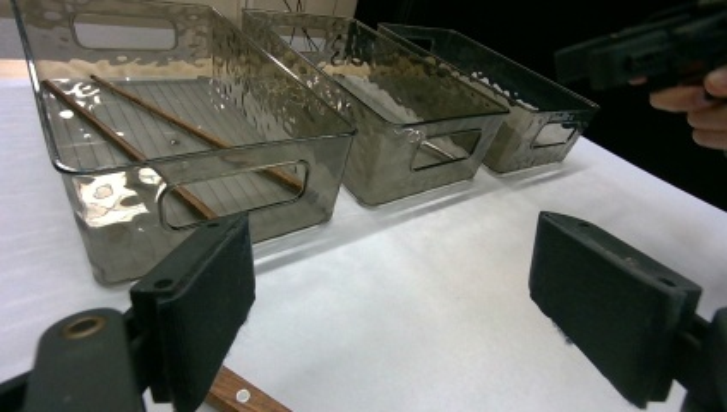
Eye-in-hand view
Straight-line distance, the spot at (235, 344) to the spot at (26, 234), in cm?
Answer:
13.8 cm.
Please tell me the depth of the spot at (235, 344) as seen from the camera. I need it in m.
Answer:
0.188 m.
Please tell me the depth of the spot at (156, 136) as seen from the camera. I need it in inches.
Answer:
12.0 in.
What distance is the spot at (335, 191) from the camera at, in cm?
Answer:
25.9 cm.
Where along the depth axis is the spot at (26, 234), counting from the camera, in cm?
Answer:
20.8 cm.
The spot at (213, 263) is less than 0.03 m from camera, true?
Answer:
No.
